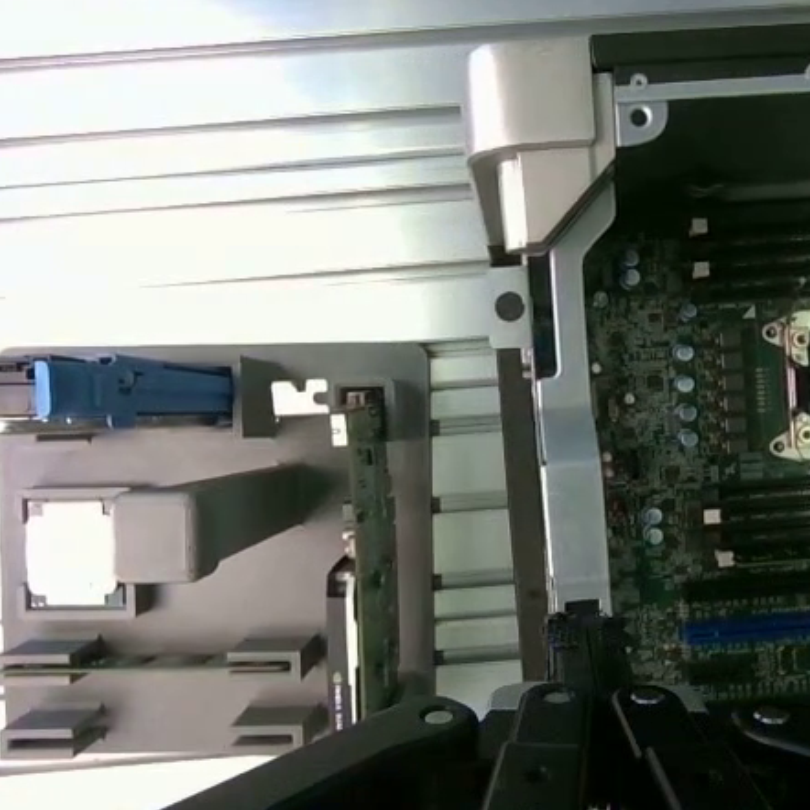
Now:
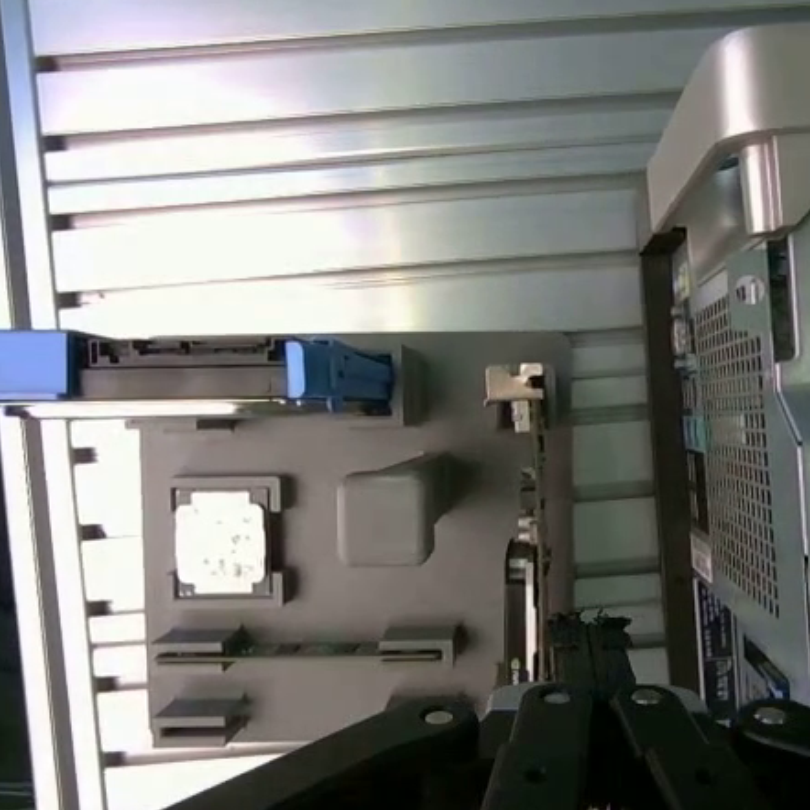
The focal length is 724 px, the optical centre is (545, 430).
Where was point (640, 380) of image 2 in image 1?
[496, 390]
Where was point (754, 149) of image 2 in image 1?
[505, 165]
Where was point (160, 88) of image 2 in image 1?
[16, 98]
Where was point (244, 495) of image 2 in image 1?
[96, 506]
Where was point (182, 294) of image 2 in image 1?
[42, 304]
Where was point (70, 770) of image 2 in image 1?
out of view
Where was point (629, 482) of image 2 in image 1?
[490, 493]
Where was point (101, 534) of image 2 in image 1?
out of view
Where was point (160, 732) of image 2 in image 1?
[7, 743]
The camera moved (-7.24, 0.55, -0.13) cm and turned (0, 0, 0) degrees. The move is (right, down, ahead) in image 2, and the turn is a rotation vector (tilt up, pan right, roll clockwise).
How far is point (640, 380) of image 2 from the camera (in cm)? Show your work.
Same point in image 1: (496, 390)
Lens distortion: small
Without the rotation = (496, 390) rotated by (0, 0, 0) degrees = (496, 390)
Parallax in x = 496 − 640 = -144 px
Pixels from centre = 496 − 545 = -49 px
Depth = (focal length × move right − pixels from centre × move ahead) / parallax = (724 × (-7.24) − (-49) × (-0.13)) / (-144) = (-5241.76 − 6.37) / (-144) = -5248.13 / (-144) = 36.4 cm
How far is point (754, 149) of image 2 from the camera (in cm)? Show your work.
Same point in image 1: (505, 165)
Lens distortion: small
Without the rotation = (505, 165) rotated by (0, 0, 0) degrees = (505, 165)
Parallax in x = 505 − 754 = -249 px
Pixels from centre = 505 − 545 = -40 px
Depth = (focal length × move right − pixels from centre × move ahead) / parallax = (724 × (-7.24) − (-40) × (-0.13)) / (-249) = (-5241.76 − 5.2) / (-249) = -5246.96 / (-249) = 21.1 cm
